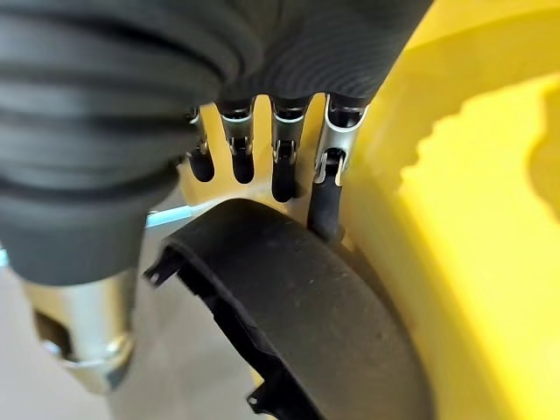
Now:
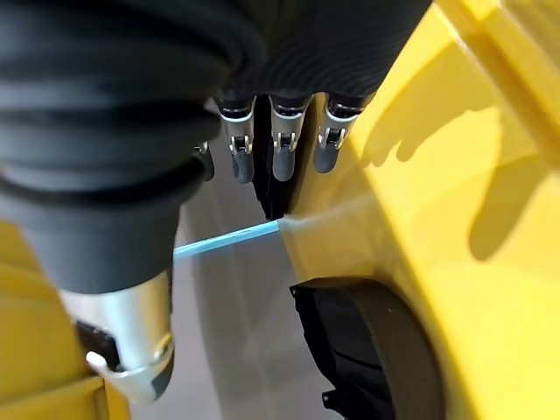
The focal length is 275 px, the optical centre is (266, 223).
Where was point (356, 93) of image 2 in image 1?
on the gripper
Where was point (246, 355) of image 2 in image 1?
[152, 366]
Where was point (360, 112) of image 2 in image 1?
on the gripper
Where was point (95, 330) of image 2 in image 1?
on the gripper
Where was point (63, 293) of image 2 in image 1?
on the gripper
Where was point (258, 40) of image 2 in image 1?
on the gripper
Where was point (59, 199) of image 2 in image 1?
on the gripper
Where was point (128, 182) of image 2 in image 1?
on the gripper
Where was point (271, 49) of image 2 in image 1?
on the gripper
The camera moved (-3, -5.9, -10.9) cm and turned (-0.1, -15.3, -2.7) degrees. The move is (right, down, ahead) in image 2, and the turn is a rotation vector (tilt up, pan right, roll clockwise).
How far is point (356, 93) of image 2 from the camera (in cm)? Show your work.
Match in image 1: it moves with the camera, so can't triangulate
Depth by eye ≈ 8.9 cm
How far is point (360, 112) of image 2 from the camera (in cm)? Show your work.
Match in image 1: it moves with the camera, so can't triangulate
Depth by eye ≈ 12.2 cm
